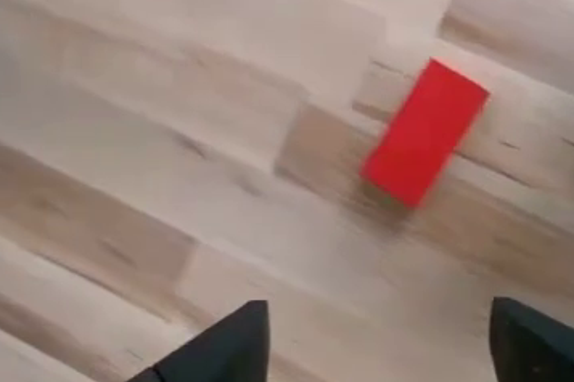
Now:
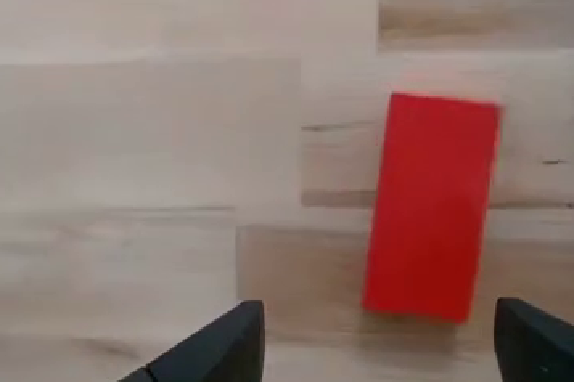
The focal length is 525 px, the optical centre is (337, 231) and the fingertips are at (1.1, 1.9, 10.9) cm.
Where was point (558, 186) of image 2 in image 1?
[503, 160]
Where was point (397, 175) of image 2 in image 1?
[413, 106]
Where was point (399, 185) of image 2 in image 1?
[412, 112]
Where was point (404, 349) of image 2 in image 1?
[370, 219]
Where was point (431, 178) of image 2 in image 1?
[431, 116]
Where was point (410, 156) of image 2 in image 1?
[425, 98]
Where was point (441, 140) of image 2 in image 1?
[446, 96]
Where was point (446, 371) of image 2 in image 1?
[390, 244]
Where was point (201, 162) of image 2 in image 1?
[299, 53]
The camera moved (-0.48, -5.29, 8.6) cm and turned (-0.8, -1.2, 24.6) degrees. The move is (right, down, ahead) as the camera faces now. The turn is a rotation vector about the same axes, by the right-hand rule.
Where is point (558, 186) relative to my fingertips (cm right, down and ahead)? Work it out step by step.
Match in image 1: (503, 160)
Lens distortion: small
Corrected for the turn = (503, 160) rotated by (0.8, 1.2, -24.6) degrees = (469, 87)
Shift in y = 87 - 186 = -99 px
Pixels from centre = 87 - 231 = -144 px
Depth = (focal length * move down - pixels from centre * move ahead) / shift = (525 * (-5.29) - (-144) * 8.6) / (-99) = (-2777.25 - (-1238.4)) / (-99) = -1538.85 / (-99) = 15.5 cm
Right of the camera = (x - centre x) * depth / focal length = (558 - 337) * 15.5 / 525 = 6.5 cm
Down from the camera = (y - centre y) * depth / focal length = (186 - 231) * 15.5 / 525 = -1.3 cm
Offset = (right, down, depth) - fingertips = (6.5, -1.3, 15.5) - (1.1, 1.9, 10.9) = (5.4, -3.2, 4.6) cm
Would closing now pinch that exact spot? no
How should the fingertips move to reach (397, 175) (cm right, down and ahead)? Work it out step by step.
Match in image 1: (413, 106)
Lens distortion: small
Corrected for the turn = (413, 106) rotated by (0.8, 1.2, -24.6) degrees = (363, 75)
Shift in y = 75 - 175 = -100 px
Pixels from centre = 75 - 231 = -156 px
Depth = (focal length * move down - pixels from centre * move ahead) / shift = (525 * (-5.29) - (-156) * 8.6) / (-100) = (-2777.25 - (-1341.6)) / (-100) = -1435.65 / (-100) = 14.4 cm
Right of the camera = (x - centre x) * depth / focal length = (397 - 337) * 14.4 / 525 = 1.6 cm
Down from the camera = (y - centre y) * depth / focal length = (175 - 231) * 14.4 / 525 = -1.5 cm
Offset = (right, down, depth) - fingertips = (1.6, -1.5, 14.4) - (1.1, 1.9, 10.9) = (0.5, -3.4, 3.5) cm
Would closing now pinch that exact spot? no
